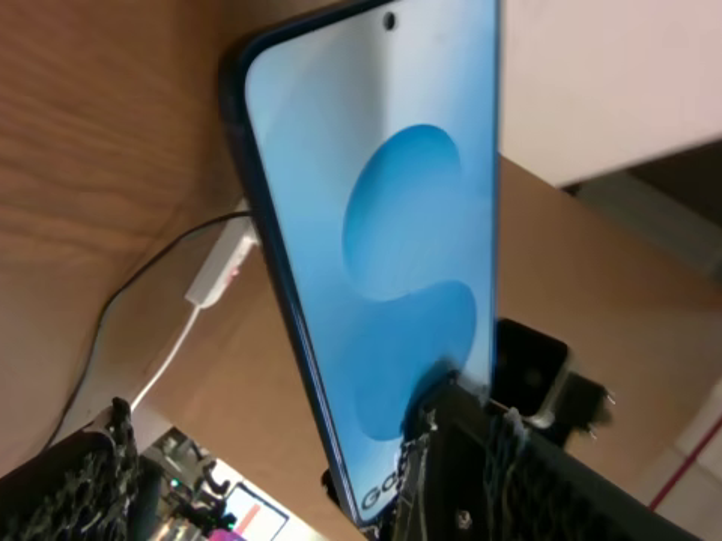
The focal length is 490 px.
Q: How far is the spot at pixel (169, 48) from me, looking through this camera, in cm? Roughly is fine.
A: 26 cm.
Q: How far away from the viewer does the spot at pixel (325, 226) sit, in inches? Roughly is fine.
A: 4 in.
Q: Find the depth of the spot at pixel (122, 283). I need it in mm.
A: 373 mm.
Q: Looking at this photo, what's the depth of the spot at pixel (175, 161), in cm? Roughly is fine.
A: 34 cm.
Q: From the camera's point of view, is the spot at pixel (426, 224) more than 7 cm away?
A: Yes.
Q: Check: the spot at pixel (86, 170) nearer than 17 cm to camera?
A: No.
